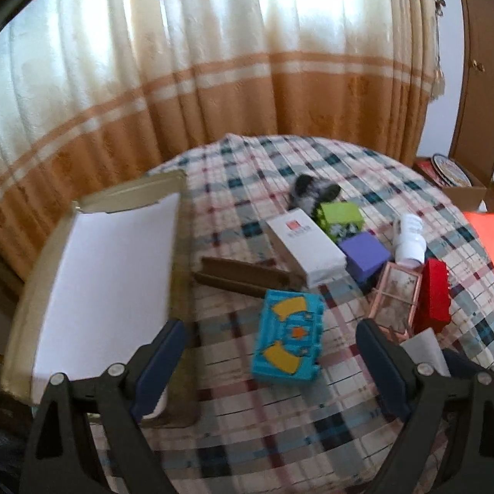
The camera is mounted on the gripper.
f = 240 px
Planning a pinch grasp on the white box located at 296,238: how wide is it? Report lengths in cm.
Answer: 4.4 cm
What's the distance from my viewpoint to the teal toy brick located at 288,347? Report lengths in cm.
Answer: 14.2 cm
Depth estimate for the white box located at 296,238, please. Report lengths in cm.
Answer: 21.1 cm
